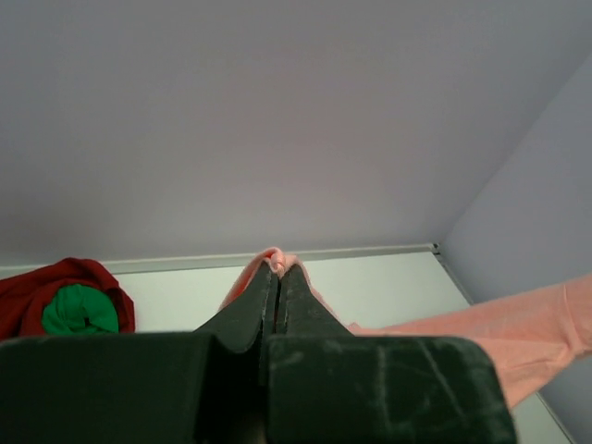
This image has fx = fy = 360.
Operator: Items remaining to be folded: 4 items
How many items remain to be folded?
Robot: 4 items
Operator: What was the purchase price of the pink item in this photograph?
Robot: The photograph cannot show that.
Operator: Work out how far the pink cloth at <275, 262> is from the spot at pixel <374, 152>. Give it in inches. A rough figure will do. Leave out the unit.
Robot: 26
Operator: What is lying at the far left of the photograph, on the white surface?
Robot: Bunched red and green fabric
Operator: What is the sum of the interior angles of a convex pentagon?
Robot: 540 degrees
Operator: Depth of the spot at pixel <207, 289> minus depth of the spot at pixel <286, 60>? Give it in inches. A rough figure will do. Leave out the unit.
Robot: 8
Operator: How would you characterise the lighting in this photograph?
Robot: Rather dim
